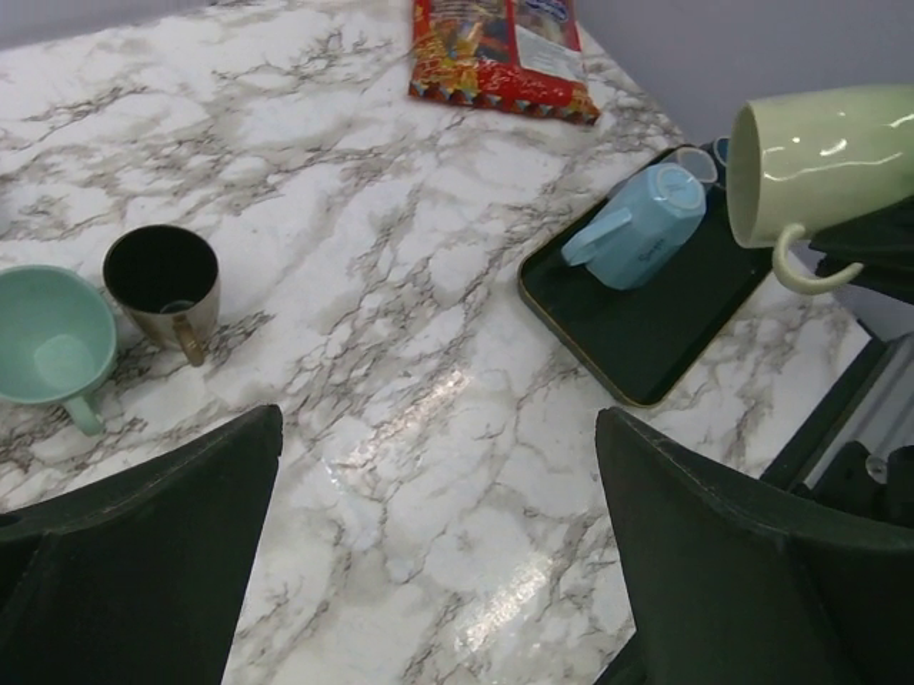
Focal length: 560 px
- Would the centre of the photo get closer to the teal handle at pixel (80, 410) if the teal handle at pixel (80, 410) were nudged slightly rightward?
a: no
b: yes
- b
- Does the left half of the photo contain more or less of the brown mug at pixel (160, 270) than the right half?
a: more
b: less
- a
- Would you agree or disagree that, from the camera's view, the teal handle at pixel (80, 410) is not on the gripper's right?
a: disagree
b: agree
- b
